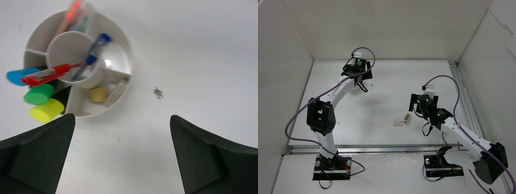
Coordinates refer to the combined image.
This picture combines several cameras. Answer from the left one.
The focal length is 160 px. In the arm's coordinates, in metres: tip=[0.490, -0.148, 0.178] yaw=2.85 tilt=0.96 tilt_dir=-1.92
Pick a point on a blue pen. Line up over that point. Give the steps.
Blue pen: at (93, 54)
Where the gripper would land: (118, 114)
Gap right in the image: about -0.031 m
Gap up in the image: about 0.072 m
Image right, in the arm's axes = (cos(yaw), sin(yaw)) = (cos(2.85), sin(2.85)) = (-0.958, 0.287)
Image up, in the arm's axes = (-sin(yaw), cos(yaw)) = (-0.287, -0.958)
Move = gap right * image right + gap up * image up = -0.031 * (-0.958, 0.287) + 0.072 * (-0.287, -0.958) = (0.009, -0.078) m
New position = tip + move = (0.490, -0.148) + (0.009, -0.078) = (0.499, -0.226) m
Length of the move = sqrt(0.009^2 + (-0.078)^2) = 0.079 m
Already lined up (within 0.02 m)? 0.079 >= 0.02, so no
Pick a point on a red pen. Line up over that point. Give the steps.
Red pen: at (52, 72)
Where the gripper would land: (118, 114)
Gap right in the image: about -0.072 m
Gap up in the image: about 0.046 m
Image right, in the arm's axes = (cos(yaw), sin(yaw)) = (cos(2.85), sin(2.85)) = (-0.958, 0.287)
Image up, in the arm's axes = (-sin(yaw), cos(yaw)) = (-0.287, -0.958)
Move = gap right * image right + gap up * image up = -0.072 * (-0.958, 0.287) + 0.046 * (-0.287, -0.958) = (0.056, -0.065) m
New position = tip + move = (0.490, -0.148) + (0.056, -0.065) = (0.546, -0.213) m
Length of the move = sqrt(0.056^2 + (-0.065)^2) = 0.086 m
Already lined up (within 0.02 m)? 0.086 >= 0.02, so no
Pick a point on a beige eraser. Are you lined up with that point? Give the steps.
Beige eraser: at (98, 95)
Where the gripper would land: (118, 114)
Gap right in the image: about -0.032 m
Gap up in the image: about 0.031 m
Image right, in the arm's axes = (cos(yaw), sin(yaw)) = (cos(2.85), sin(2.85)) = (-0.958, 0.287)
Image up, in the arm's axes = (-sin(yaw), cos(yaw)) = (-0.287, -0.958)
Move = gap right * image right + gap up * image up = -0.032 * (-0.958, 0.287) + 0.031 * (-0.287, -0.958) = (0.022, -0.039) m
New position = tip + move = (0.490, -0.148) + (0.022, -0.039) = (0.512, -0.187) m
Length of the move = sqrt(0.022^2 + (-0.039)^2) = 0.045 m
Lined up (within 0.02 m)? 0.045 >= 0.02, so no
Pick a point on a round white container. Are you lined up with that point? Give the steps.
Round white container: at (121, 44)
Where the gripper would land: (118, 114)
Gap right in the image: about 0.002 m
Gap up in the image: about 0.104 m
Image right, in the arm's axes = (cos(yaw), sin(yaw)) = (cos(2.85), sin(2.85)) = (-0.958, 0.287)
Image up, in the arm's axes = (-sin(yaw), cos(yaw)) = (-0.287, -0.958)
Move = gap right * image right + gap up * image up = 0.002 * (-0.958, 0.287) + 0.104 * (-0.287, -0.958) = (-0.032, -0.099) m
New position = tip + move = (0.490, -0.148) + (-0.032, -0.099) = (0.458, -0.247) m
Length of the move = sqrt((-0.032)^2 + (-0.099)^2) = 0.104 m
Lined up (within 0.02 m)? 0.104 >= 0.02, so no
